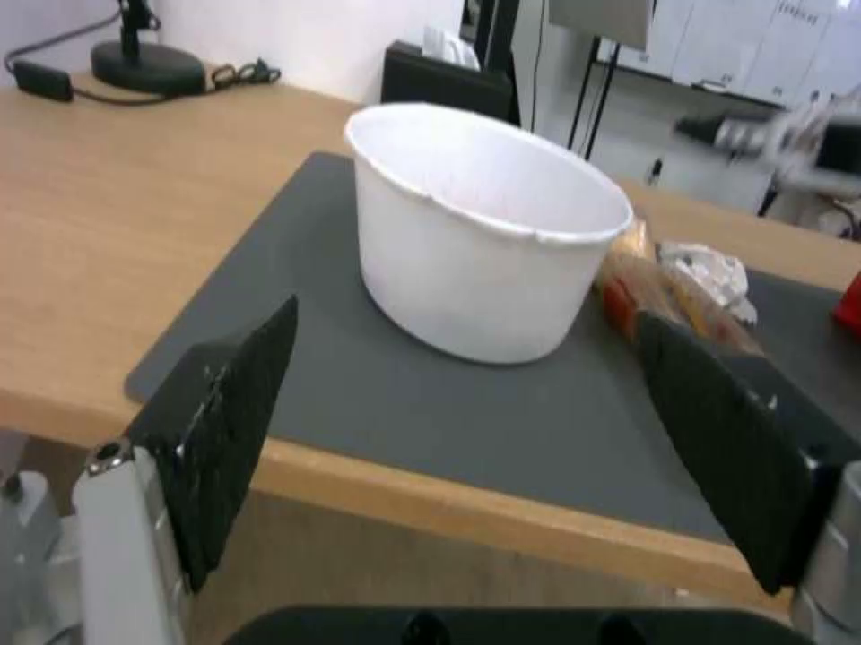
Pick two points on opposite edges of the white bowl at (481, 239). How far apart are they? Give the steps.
True span ≈ 17.6 cm
Opposite edges: (356, 184), (588, 287)
Apparent span = sqrt((588 - 356)^2 + (287 - 184)^2) = 254 px
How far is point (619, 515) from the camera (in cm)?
25.3
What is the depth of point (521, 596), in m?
1.092
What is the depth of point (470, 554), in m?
1.138
